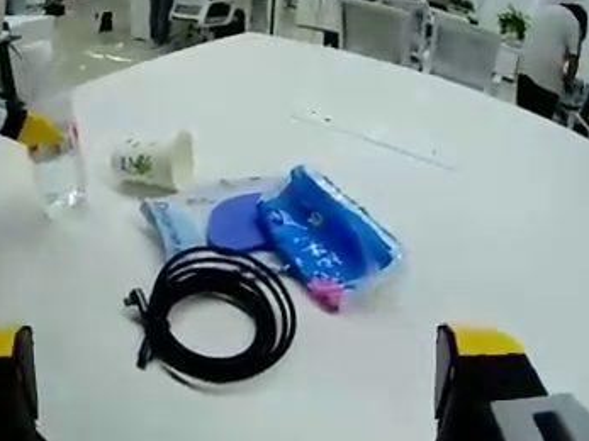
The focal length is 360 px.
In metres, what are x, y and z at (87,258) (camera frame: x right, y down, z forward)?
(-0.197, 0.042, 0.305)

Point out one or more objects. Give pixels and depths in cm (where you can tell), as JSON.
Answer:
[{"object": "blue plastic packet", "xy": [325, 231], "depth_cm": 34.2}, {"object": "bottle", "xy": [58, 173], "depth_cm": 29.7}, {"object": "round blue disc", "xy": [235, 221], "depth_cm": 36.5}, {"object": "coiled black cable", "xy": [213, 311]}]

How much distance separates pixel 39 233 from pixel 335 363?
0.320 metres

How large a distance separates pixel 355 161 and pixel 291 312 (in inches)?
12.00

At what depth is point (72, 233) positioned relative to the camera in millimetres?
326

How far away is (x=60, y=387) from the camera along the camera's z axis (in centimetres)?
20.4

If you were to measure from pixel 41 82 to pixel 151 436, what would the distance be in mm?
304

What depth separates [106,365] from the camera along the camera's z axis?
0.756ft

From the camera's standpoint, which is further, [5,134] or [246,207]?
[246,207]

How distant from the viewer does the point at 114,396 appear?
213 mm

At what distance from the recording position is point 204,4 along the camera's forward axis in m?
2.653

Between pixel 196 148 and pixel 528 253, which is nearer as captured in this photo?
pixel 528 253

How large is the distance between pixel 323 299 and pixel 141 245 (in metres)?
0.183

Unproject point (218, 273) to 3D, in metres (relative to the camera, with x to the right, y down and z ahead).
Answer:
(-0.065, 0.047, 0.305)

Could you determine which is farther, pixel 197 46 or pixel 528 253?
pixel 197 46

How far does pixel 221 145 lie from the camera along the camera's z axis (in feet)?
1.669

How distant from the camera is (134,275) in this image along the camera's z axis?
11.96 inches

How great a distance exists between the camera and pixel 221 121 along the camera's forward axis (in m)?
0.567
